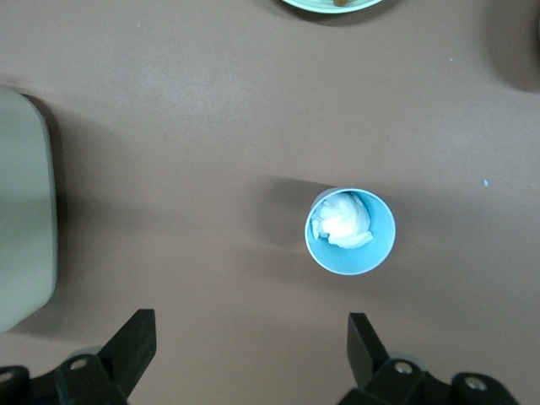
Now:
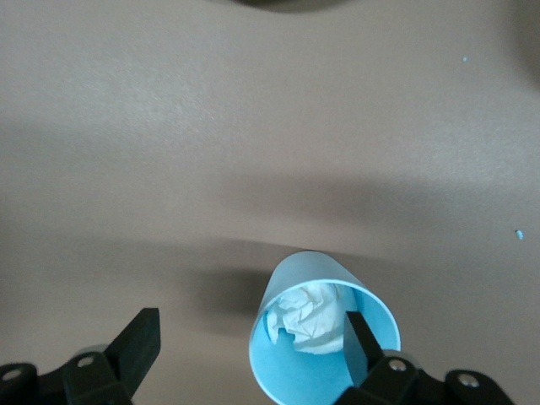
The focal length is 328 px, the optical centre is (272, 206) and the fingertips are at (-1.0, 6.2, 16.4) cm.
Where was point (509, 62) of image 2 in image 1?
[482, 63]
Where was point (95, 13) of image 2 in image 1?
[207, 24]
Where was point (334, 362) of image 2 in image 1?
[354, 253]
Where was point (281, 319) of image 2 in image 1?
[321, 223]
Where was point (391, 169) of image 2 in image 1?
[398, 133]
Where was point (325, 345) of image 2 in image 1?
[348, 238]
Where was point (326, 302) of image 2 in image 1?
[349, 214]
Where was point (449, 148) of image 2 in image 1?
[438, 121]
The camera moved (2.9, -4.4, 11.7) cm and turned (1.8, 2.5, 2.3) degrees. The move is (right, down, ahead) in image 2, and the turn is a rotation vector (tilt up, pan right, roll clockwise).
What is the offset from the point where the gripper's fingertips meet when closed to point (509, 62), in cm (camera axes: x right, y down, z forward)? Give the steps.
Match in image 1: (482, 63)
Lens distortion: small
With the camera's turn undone = (482, 63) rotated by (-1.8, -2.5, -2.3) degrees = (454, 71)
Shift in x = 454 − 509 = -55 px
Pixels from centre = 454 − 272 = 182 px
Depth = (focal length × move right − pixels from centre × move ahead) ÷ shift = (328 × 2.9 − 182 × 11.7) ÷ (-55) = (951.2 − 2129.4) ÷ (-55) = -1178.2 ÷ (-55) = 21.4 cm
Right of the camera ≈ 15.6 cm
Down from the camera ≈ -9.5 cm
From the fingertips = (right, down, depth) − fingertips = (15.6, -9.5, 21.4) − (-1.0, 6.2, 16.4) = (16.6, -15.7, 5.0) cm
Would closing now pinch that exact spot? no
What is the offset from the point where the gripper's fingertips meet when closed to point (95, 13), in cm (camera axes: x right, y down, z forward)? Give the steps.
Match in image 1: (207, 24)
Lens distortion: small
With the camera's turn undone = (207, 24) rotated by (-1.8, -2.5, -2.3) degrees = (186, 39)
Shift in x = 186 − 95 = 91 px
Pixels from centre = 186 − 272 = -86 px
Depth = (focal length × move right − pixels from centre × move ahead) ÷ shift = (328 × 2.9 − (-86) × 11.7) ÷ 91 = (951.2 − (-1006.2)) ÷ 91 = 1957.4 ÷ 91 = 21.5 cm
Right of the camera ≈ -11.7 cm
Down from the camera ≈ -12.8 cm
From the fingertips = (right, down, depth) − fingertips = (-11.7, -12.8, 21.5) − (-1.0, 6.2, 16.4) = (-10.7, -19.0, 5.1) cm
Would closing now pinch that exact spot? no
